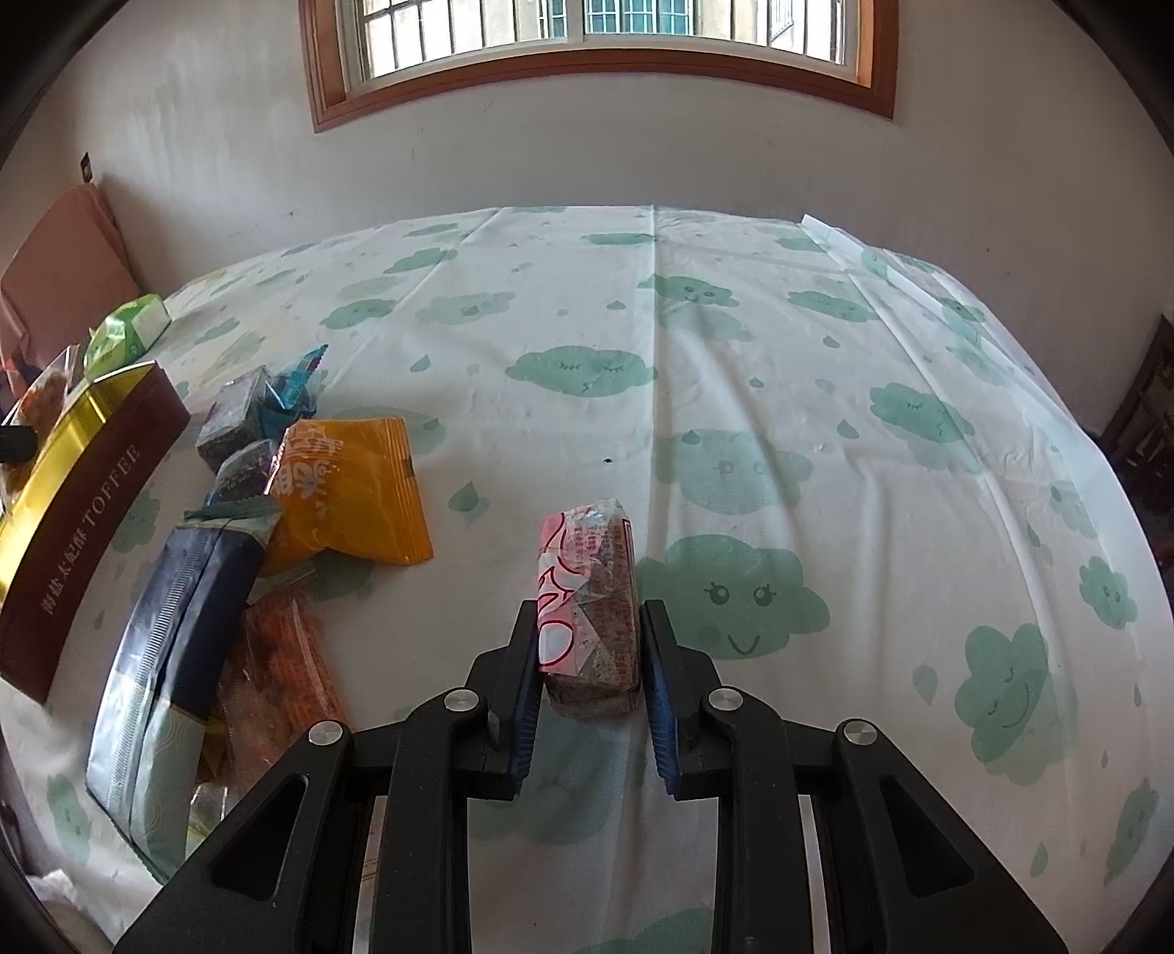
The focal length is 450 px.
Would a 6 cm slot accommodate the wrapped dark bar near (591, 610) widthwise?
Yes
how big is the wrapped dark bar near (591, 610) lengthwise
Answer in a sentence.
The estimate for the length of the wrapped dark bar near (591, 610) is 5.3 cm.
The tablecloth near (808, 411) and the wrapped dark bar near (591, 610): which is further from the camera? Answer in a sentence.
Depth comparison of the tablecloth near (808, 411) and the wrapped dark bar near (591, 610): the farther is the tablecloth.
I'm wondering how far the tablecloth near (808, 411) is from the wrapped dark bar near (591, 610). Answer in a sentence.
From the wrapped dark bar near (591, 610) to the tablecloth near (808, 411) it is 15.1 cm.
